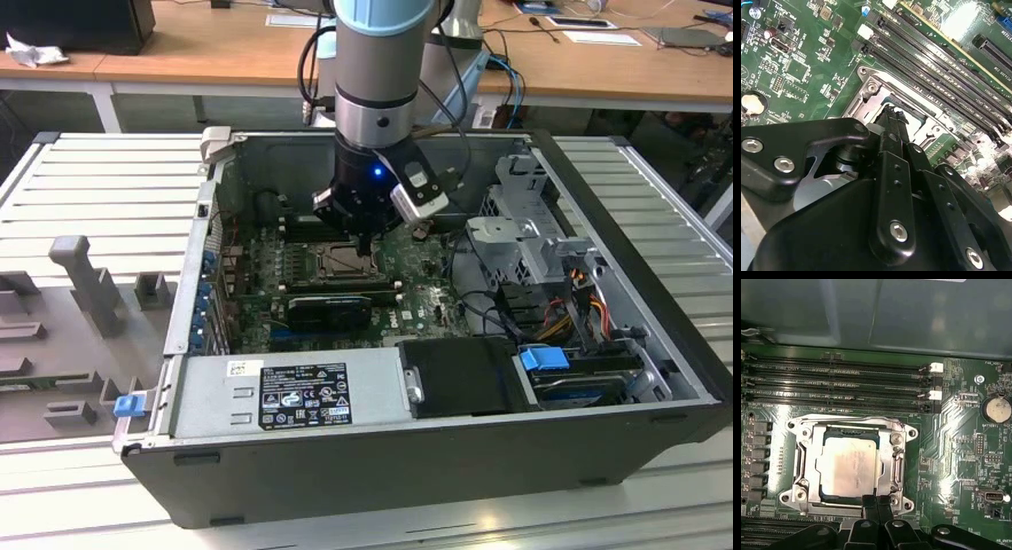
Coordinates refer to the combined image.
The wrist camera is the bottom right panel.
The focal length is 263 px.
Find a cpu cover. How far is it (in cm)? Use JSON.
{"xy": [900, 466], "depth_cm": 19.7}
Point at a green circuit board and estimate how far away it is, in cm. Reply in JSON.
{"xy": [966, 411], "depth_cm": 20.7}
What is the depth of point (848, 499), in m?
0.197
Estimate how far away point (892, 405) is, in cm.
20.3
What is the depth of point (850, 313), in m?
0.147
